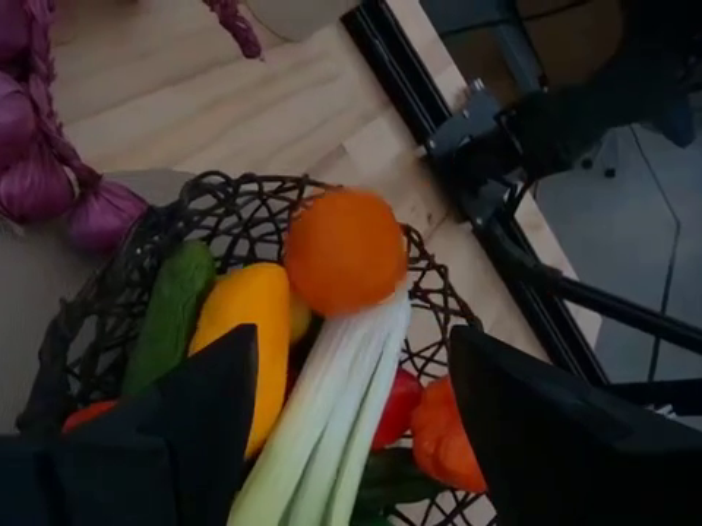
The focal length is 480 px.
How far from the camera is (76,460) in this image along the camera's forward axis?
0.122 feet

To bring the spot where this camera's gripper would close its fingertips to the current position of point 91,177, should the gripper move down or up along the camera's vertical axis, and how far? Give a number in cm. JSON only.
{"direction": "up", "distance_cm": 7.0}

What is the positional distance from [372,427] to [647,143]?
5.031 metres

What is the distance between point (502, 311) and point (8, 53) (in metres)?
0.551

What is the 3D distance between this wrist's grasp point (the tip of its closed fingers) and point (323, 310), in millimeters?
170

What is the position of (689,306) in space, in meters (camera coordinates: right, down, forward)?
(2.784, 0.358, 4.084)

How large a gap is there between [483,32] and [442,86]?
5.458ft

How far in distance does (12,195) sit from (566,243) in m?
3.049

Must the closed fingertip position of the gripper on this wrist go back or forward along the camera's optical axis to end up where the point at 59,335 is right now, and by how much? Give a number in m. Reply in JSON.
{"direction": "forward", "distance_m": 0.066}

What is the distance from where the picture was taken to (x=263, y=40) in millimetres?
450

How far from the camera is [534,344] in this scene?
64.4 centimetres

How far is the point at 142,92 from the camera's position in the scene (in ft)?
1.141

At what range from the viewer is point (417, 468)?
0.325 m

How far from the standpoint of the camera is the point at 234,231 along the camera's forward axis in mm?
311

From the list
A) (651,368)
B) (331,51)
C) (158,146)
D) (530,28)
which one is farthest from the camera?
(651,368)

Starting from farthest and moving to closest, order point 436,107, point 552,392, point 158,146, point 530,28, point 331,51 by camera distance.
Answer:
point 530,28 → point 436,107 → point 331,51 → point 158,146 → point 552,392

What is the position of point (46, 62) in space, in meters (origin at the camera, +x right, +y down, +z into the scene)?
(-0.176, -0.116, 0.260)

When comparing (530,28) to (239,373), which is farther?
(530,28)

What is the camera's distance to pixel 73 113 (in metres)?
0.309

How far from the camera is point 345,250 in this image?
0.270 metres

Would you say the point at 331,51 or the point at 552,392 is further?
the point at 331,51

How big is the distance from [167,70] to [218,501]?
37.2 cm

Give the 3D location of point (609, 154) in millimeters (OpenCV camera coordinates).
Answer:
(1947, -825, 3724)

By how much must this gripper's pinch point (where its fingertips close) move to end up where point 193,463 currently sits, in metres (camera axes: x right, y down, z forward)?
(-0.024, 0.008, -0.046)

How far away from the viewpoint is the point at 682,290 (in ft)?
13.302

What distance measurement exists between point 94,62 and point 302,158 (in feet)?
0.613

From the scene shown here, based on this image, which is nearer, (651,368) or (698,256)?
(651,368)
